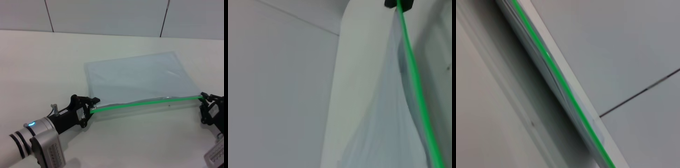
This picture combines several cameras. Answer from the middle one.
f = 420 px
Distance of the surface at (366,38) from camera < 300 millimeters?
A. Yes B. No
B.
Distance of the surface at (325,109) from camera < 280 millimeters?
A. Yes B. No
B.
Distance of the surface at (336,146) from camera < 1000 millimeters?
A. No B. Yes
B.
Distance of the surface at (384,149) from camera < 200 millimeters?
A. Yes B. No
B.
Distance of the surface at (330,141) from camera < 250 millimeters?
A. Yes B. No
B.
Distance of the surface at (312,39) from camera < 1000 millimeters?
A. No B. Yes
B.
